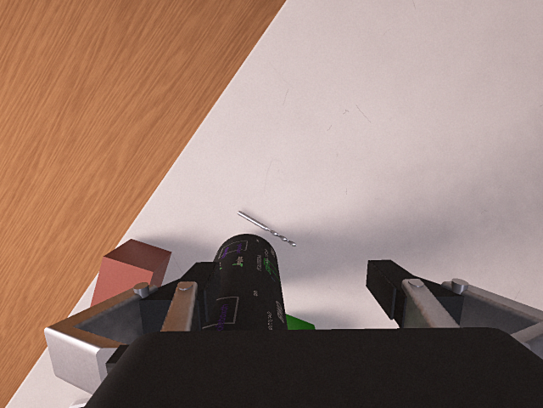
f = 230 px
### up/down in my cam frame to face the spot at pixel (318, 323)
down

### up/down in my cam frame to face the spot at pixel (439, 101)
up

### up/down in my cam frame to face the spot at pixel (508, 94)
up

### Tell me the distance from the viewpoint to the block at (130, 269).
~16.4 centimeters

